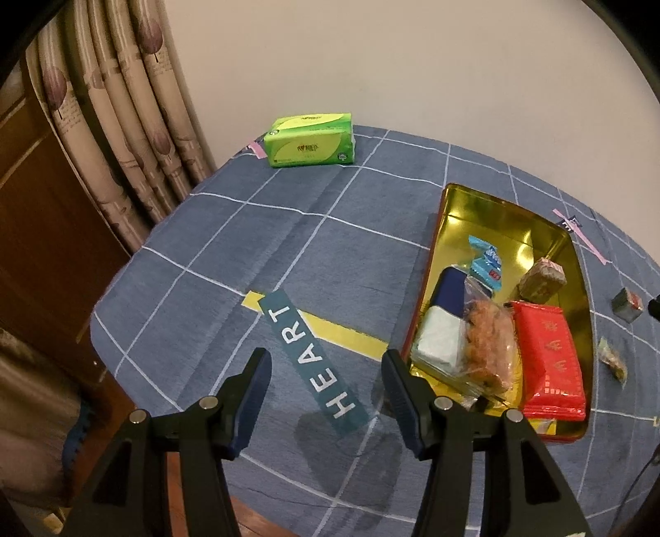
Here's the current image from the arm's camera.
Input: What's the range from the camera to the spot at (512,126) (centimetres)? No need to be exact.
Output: 30 centimetres.
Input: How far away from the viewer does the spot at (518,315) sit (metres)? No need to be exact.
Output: 0.16 metres.
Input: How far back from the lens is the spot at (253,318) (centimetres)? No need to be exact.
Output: 22 centimetres.
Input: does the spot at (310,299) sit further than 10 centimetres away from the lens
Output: Yes.
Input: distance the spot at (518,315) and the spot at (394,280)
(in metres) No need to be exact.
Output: 0.12 metres.
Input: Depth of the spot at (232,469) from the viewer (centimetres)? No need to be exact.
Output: 15 centimetres.
